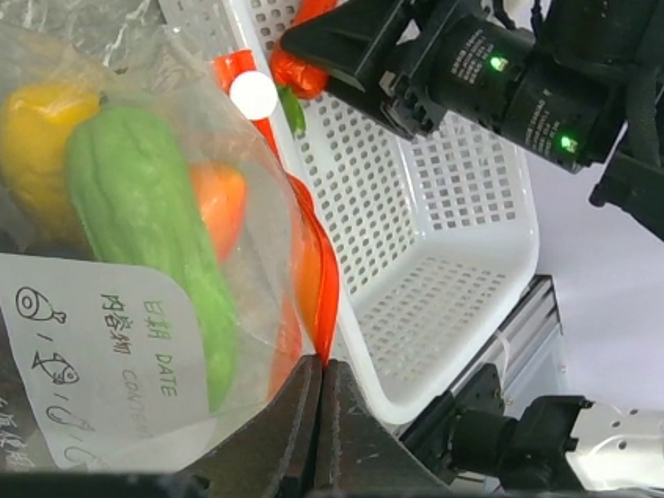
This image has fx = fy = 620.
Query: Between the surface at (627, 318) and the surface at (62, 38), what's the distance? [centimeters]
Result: 71.1
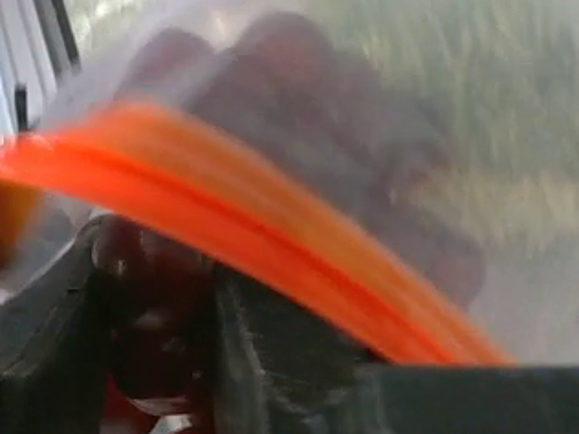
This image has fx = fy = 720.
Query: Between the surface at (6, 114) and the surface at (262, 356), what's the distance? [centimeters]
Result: 53.7
